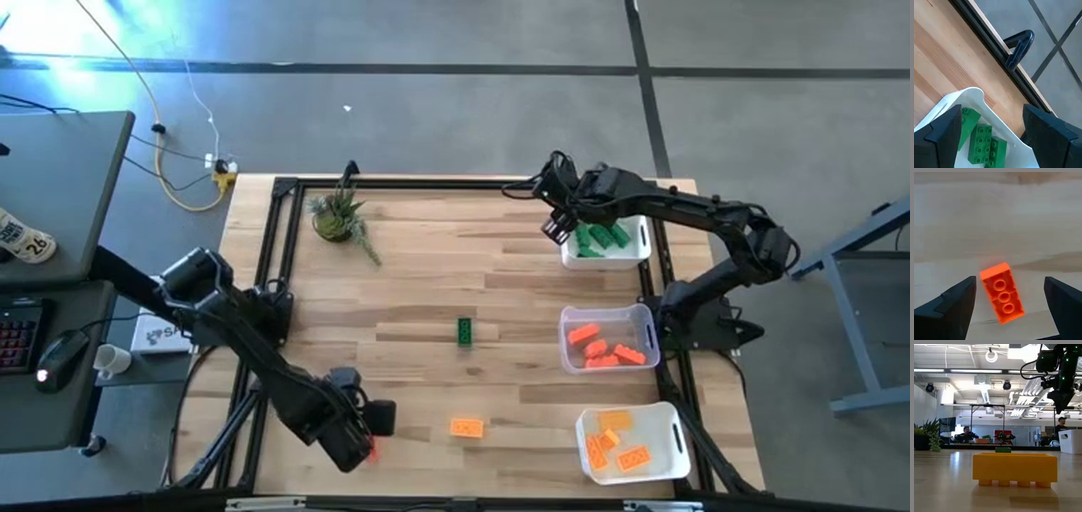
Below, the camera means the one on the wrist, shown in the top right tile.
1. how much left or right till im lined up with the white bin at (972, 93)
0.019 m to the left
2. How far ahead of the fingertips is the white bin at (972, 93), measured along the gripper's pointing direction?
0.093 m
